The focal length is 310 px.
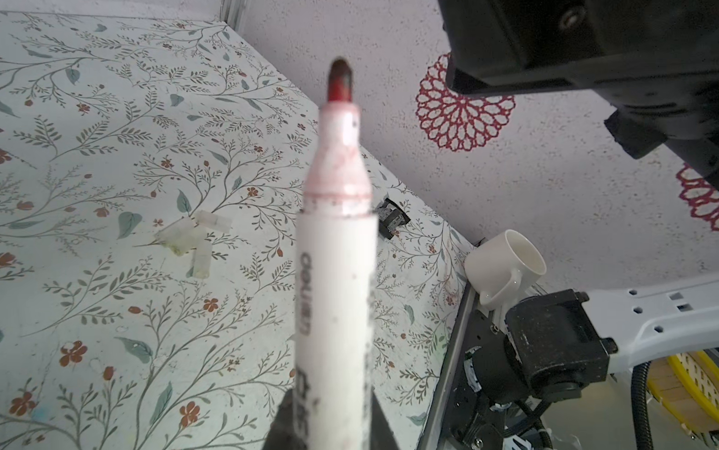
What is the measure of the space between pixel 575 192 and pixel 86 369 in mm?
684

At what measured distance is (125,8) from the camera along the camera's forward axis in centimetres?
51.6

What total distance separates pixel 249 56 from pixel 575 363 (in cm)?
69.9

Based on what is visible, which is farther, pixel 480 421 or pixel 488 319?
pixel 488 319

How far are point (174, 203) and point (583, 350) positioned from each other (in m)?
0.435

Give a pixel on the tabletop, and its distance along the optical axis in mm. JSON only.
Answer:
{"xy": [60, 290], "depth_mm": 229}

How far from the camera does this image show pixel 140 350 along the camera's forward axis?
0.236 metres

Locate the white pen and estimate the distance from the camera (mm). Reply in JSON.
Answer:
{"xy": [334, 290], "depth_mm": 52}

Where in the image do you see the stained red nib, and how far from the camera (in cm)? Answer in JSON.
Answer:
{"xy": [340, 81], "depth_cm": 5.5}

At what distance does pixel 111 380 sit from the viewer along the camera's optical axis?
0.215 m

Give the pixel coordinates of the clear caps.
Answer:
(202, 262)

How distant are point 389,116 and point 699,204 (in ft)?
1.635

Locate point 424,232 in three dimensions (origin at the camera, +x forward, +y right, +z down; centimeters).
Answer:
(56.1, 11.1, 1.3)

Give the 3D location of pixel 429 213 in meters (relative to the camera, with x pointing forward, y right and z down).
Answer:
(0.608, 0.129, -0.020)

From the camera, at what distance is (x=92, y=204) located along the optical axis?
283 mm

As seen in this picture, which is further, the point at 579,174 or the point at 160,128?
the point at 579,174

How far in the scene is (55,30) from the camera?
15.45 inches

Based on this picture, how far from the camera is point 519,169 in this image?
0.584 m

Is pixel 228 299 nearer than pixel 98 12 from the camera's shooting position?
Yes

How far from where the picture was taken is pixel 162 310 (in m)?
0.262

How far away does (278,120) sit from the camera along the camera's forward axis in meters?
0.537
